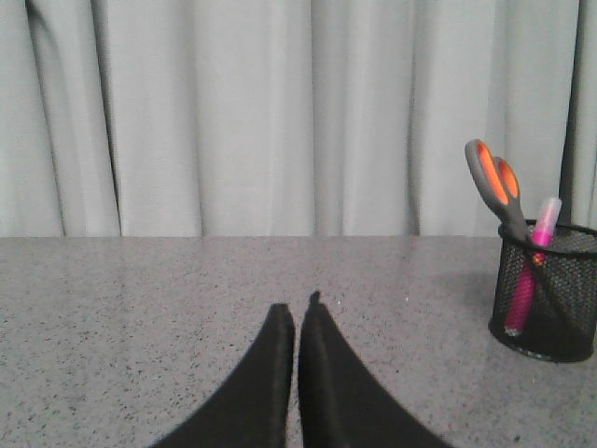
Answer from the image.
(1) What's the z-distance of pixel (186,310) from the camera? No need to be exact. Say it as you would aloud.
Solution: forty-four centimetres
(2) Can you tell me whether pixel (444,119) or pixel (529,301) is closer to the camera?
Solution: pixel (529,301)
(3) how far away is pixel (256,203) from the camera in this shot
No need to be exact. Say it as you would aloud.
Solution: sixty-five centimetres
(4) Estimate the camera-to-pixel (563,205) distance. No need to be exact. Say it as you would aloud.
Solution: seventy-two centimetres
